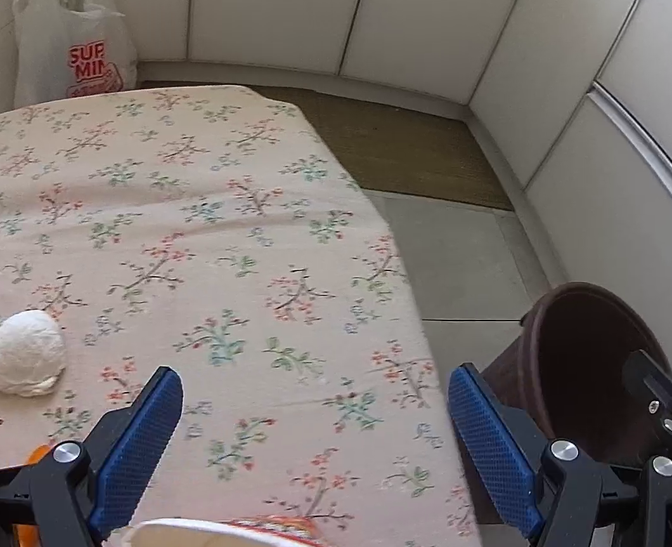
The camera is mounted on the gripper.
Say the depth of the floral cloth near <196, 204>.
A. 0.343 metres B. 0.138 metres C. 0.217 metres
A
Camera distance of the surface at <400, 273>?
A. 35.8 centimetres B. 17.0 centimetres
A
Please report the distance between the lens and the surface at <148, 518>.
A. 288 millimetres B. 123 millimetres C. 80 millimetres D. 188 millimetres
D
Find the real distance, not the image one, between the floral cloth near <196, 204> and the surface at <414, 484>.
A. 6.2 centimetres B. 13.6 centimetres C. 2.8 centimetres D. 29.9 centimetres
D
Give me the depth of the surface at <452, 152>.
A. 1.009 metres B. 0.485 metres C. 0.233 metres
A
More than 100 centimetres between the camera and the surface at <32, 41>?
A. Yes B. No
B
